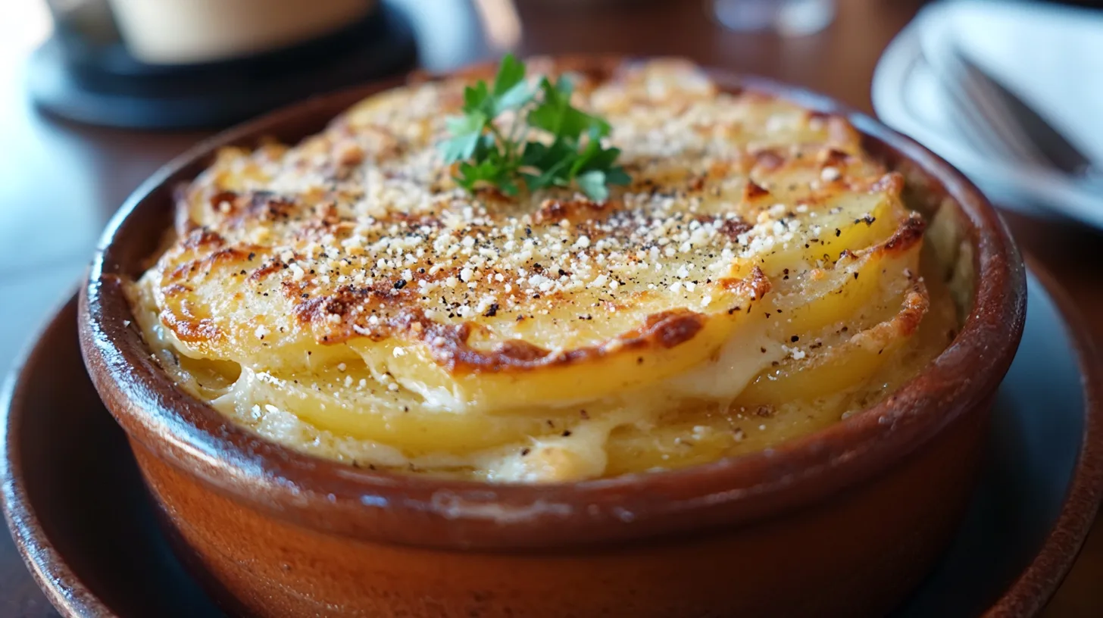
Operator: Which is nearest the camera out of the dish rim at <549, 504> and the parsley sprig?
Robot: The dish rim
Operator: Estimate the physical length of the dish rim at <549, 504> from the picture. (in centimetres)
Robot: 13.7 centimetres
